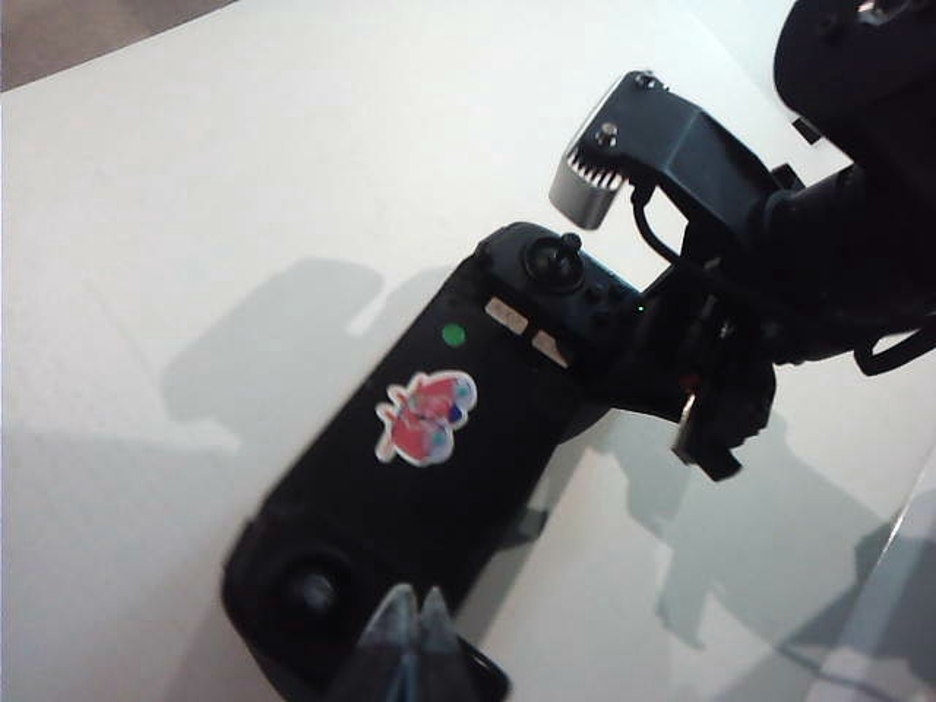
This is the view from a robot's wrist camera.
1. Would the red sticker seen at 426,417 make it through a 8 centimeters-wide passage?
yes
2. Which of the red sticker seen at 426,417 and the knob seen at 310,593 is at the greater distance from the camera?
Probably the red sticker.
